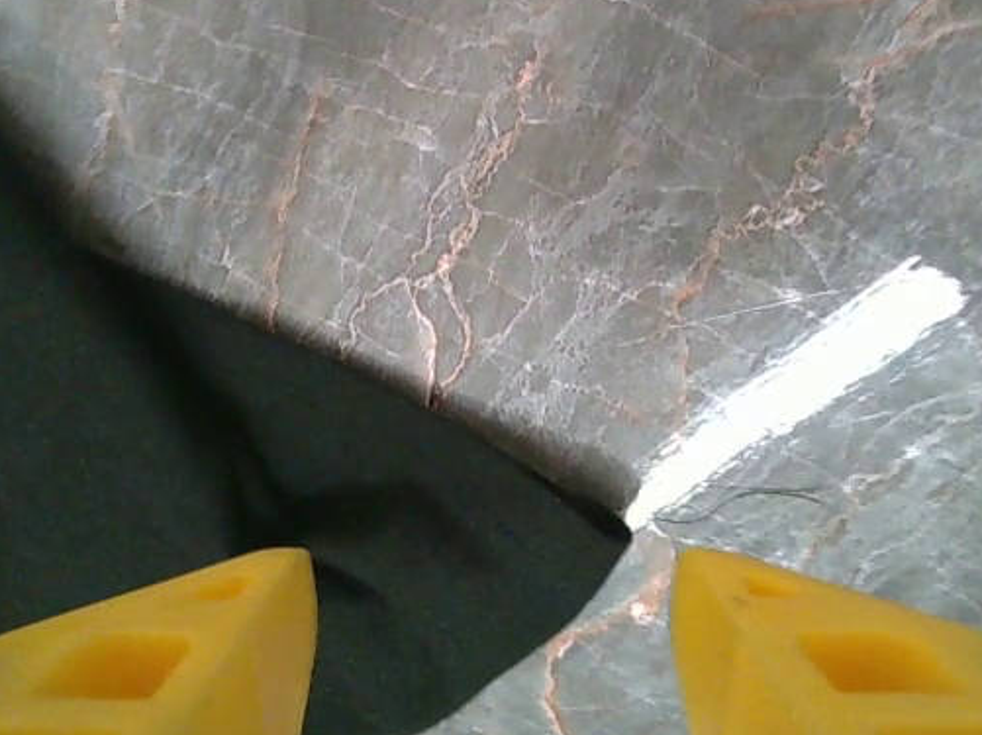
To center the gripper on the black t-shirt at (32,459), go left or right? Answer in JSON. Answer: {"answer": "left"}
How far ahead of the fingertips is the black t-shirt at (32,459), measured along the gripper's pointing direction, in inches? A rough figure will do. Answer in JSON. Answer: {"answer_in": 4}
